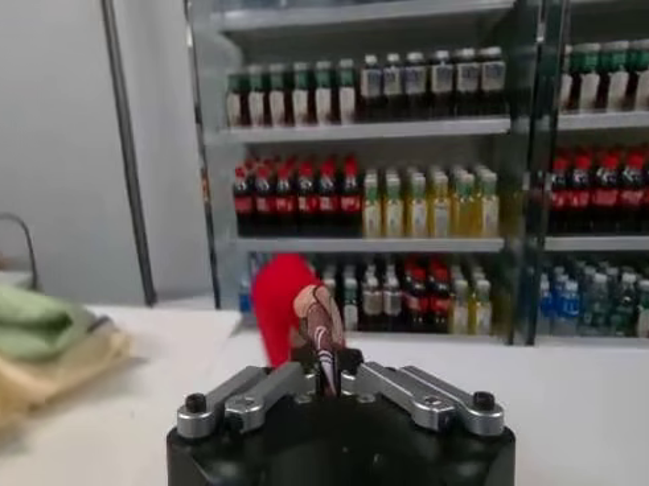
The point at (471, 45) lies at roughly 142 centimeters from the camera.
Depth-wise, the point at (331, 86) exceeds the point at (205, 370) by 68 centimeters.
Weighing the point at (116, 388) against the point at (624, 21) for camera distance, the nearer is the point at (116, 388).
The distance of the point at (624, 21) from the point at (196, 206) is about 168 centimeters.
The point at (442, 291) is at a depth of 139 centimeters.
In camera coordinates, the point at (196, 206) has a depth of 195 centimeters.
